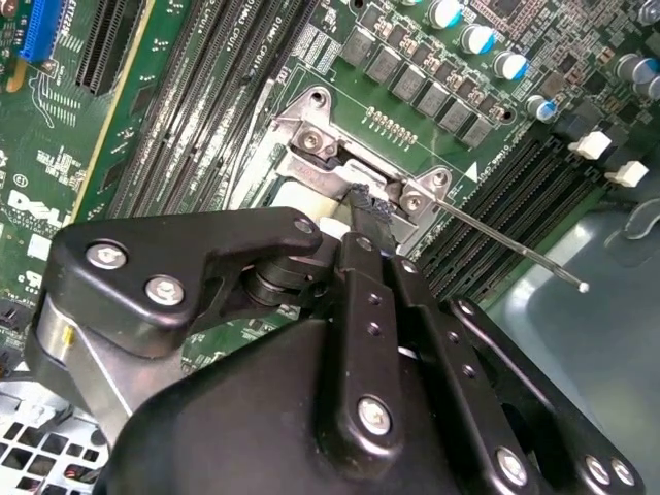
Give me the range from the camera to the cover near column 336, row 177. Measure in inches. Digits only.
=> 6.0
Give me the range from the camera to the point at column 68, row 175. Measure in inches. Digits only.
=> 6.2
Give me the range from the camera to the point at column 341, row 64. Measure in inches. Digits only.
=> 5.4
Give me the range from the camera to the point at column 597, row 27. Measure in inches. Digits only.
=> 5.3
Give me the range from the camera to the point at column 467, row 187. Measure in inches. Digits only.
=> 6.4
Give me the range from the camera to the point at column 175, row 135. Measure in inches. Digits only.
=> 5.8
